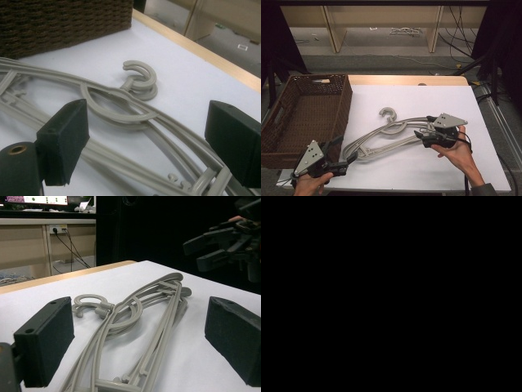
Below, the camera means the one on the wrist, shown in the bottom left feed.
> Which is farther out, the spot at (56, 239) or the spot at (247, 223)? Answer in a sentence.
Measured from the camera, the farther of the spot at (56, 239) and the spot at (247, 223) is the spot at (56, 239).
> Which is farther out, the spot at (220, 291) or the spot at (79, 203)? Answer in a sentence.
Measured from the camera, the farther of the spot at (220, 291) and the spot at (79, 203) is the spot at (79, 203).
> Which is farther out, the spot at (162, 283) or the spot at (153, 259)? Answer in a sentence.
Measured from the camera, the farther of the spot at (162, 283) and the spot at (153, 259) is the spot at (153, 259).
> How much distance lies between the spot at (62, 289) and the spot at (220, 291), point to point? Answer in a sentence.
In the real scene, the spot at (62, 289) and the spot at (220, 291) are separated by 0.451 meters, point to point.
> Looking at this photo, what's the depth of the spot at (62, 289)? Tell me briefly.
The depth of the spot at (62, 289) is 0.454 meters.
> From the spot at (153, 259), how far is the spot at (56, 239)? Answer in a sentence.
The distance from the spot at (153, 259) to the spot at (56, 239) is 0.973 meters.
